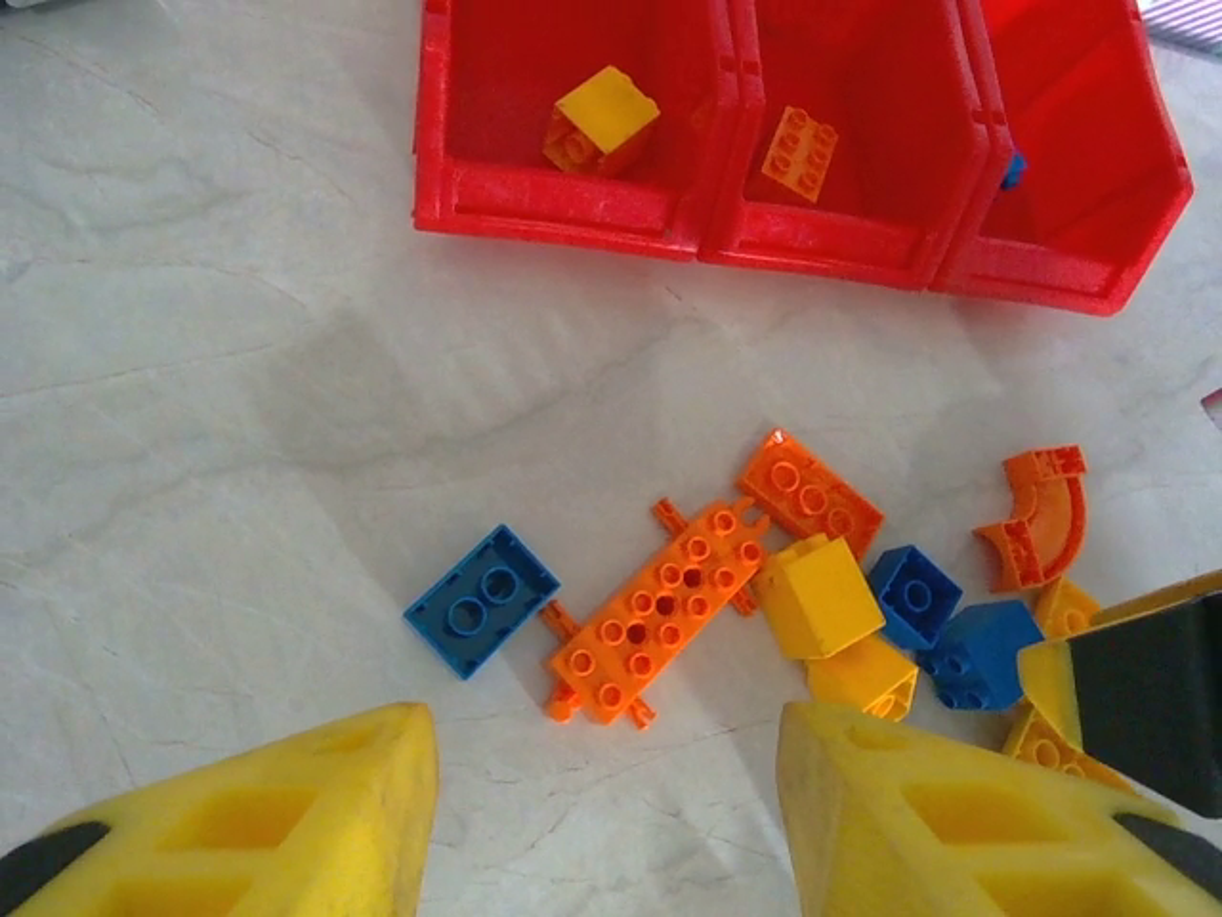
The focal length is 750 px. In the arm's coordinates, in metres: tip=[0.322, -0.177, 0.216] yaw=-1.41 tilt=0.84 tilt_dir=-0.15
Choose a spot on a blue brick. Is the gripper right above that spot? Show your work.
Blue brick: at (499, 583)
Going straight down, the gripper lands at: (430, 733)
Gap right in the picture ≈ 0.020 m
Gap up in the picture ≈ 0.052 m
Picture right, in the arm's axes = (cos(yaw), sin(yaw)) = (cos(-1.41), sin(-1.41)) = (0.160, -0.987)
Picture up, in the arm's axes = (-sin(yaw), cos(yaw)) = (0.987, 0.160)
Move = gap right × picture right + gap up × picture up = 0.020 × (0.160, -0.987) + 0.052 × (0.987, 0.160) = (0.055, -0.011) m
Target = tip + move = (0.322, -0.177) + (0.055, -0.011) = (0.377, -0.188) m
Distance to move = √(0.055² + (-0.011)²) = 0.056 m
Lined up (within 0.02 m)? 0.056 ≥ 0.02, so no
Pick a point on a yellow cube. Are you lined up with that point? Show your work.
Yellow cube: at (821, 610)
Going straight down, the gripper lands at: (430, 733)
Gap right in the picture ≈ 0.143 m
Gap up in the picture ≈ 0.044 m
Picture right, in the arm's axes = (cos(yaw), sin(yaw)) = (cos(-1.41), sin(-1.41)) = (0.160, -0.987)
Picture up, in the arm's axes = (-sin(yaw), cos(yaw)) = (0.987, 0.160)
Move = gap right × picture right + gap up × picture up = 0.143 × (0.160, -0.987) + 0.044 × (0.987, 0.160) = (0.066, -0.134) m
Target = tip + move = (0.322, -0.177) + (0.066, -0.134) = (0.388, -0.311) m
Distance to move = √(0.066² + (-0.134)²) = 0.149 m
Lined up (within 0.02 m)? 0.149 ≥ 0.02, so no
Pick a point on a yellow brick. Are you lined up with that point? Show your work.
Yellow brick: at (867, 677)
Going straight down, the gripper lands at: (430, 733)
Gap right in the picture ≈ 0.165 m
Gap up in the picture ≈ 0.019 m
Picture right, in the arm's axes = (cos(yaw), sin(yaw)) = (cos(-1.41), sin(-1.41)) = (0.160, -0.987)
Picture up, in the arm's axes = (-sin(yaw), cos(yaw)) = (0.987, 0.160)
Move = gap right × picture right + gap up × picture up = 0.165 × (0.160, -0.987) + 0.019 × (0.987, 0.160) = (0.045, -0.160) m
Target = tip + move = (0.322, -0.177) + (0.045, -0.160) = (0.367, -0.337) m
Distance to move = √(0.045² + (-0.160)²) = 0.166 m
Lined up (within 0.02 m)? 0.166 ≥ 0.02, so no
